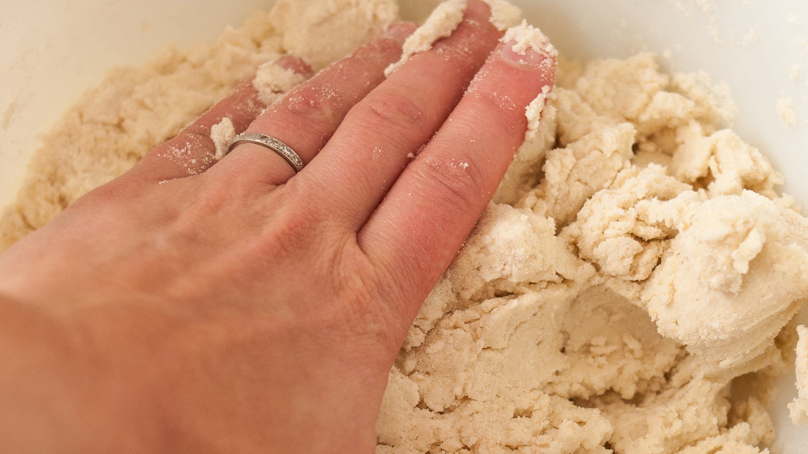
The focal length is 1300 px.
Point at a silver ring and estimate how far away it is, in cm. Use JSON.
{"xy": [270, 145], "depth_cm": 34.7}
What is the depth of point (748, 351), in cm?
33.8
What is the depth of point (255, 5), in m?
0.408
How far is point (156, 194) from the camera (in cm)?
33.1
